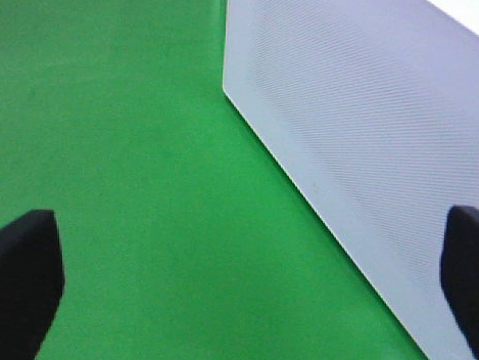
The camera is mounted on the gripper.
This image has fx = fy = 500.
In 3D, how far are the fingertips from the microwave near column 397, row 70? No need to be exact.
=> About 19 cm straight-line.
